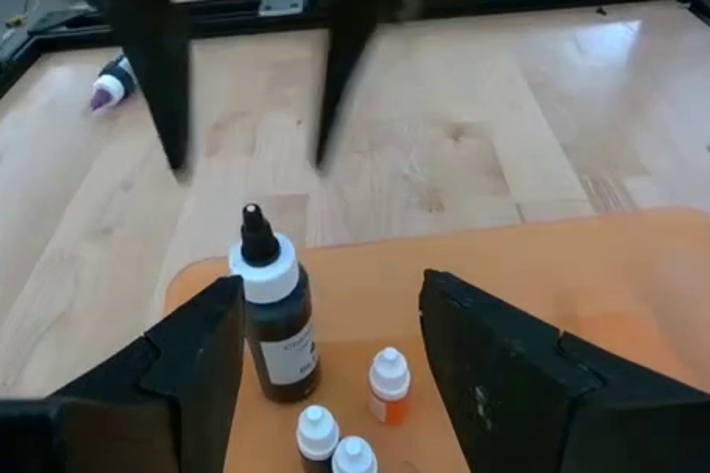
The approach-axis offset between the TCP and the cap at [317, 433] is 6.2 cm.
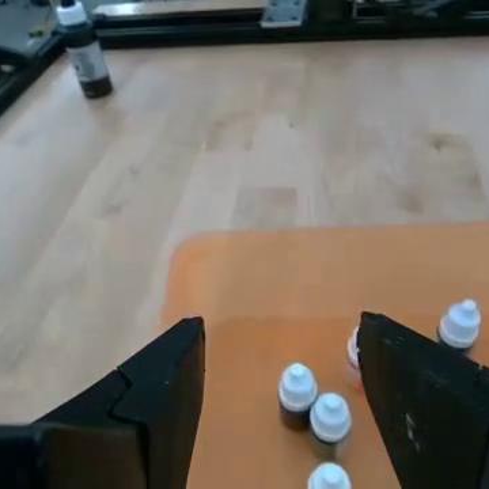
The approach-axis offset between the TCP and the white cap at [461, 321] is 9.2 cm.
